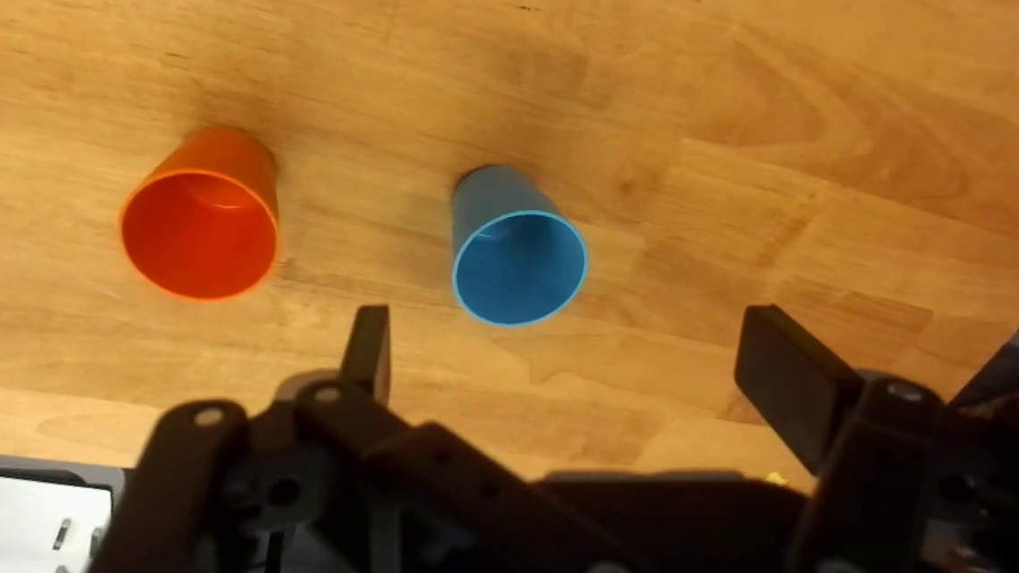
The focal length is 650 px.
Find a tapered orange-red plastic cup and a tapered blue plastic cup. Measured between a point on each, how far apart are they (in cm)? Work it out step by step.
Tapered orange-red plastic cup: at (201, 213), depth ≈ 40.6 cm
Tapered blue plastic cup: at (518, 246), depth ≈ 42.9 cm
Gap across the image ≈ 20.1 cm
Depth gap = 42.9 - 40.6 = 2.3 cm
Distance = sqrt(gap across the image^2 + depth gap^2) = sqrt(20.1^2 + 2.3^2) = 20.2 cm
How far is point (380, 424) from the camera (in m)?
0.105
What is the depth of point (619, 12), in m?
0.379
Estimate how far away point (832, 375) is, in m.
0.126
